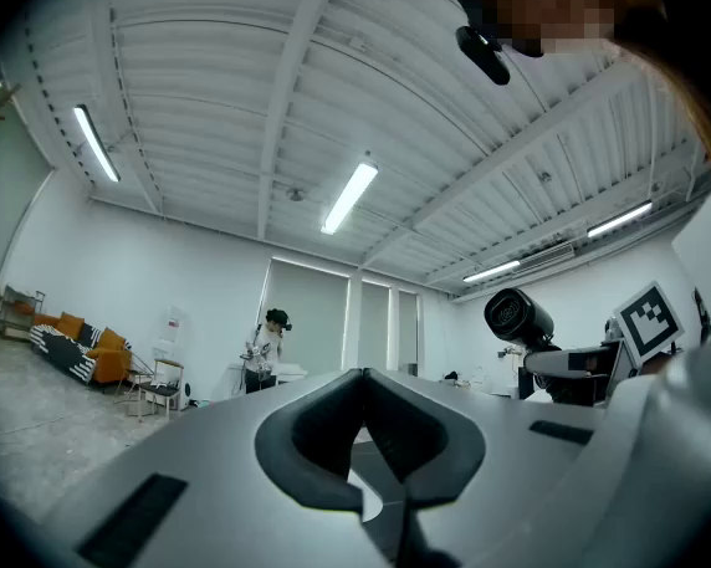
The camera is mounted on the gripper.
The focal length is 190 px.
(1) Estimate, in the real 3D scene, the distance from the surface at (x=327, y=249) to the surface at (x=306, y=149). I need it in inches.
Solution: 89.6
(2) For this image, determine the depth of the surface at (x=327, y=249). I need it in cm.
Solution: 403.1
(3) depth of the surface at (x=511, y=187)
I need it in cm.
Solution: 198.9
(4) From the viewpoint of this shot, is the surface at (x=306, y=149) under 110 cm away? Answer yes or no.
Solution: no
